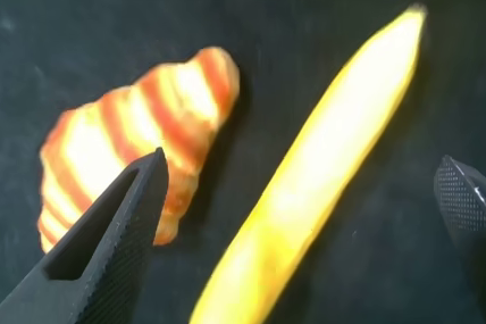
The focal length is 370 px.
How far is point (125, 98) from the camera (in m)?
0.18
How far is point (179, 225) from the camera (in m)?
0.23
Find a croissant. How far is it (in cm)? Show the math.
Location: (168, 111)
Endpoints: (39, 155), (211, 144)
Size in pixels = sqrt((211 - 39)**2 + (155 - 144)**2) = 172 px
Physical size ~ 8.9 cm
Depth = focal length * physical size / size in pixels = 370 * 8.9 / 172 = 19.1 cm
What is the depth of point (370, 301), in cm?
21.8
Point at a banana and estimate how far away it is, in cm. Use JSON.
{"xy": [352, 113], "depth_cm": 17.1}
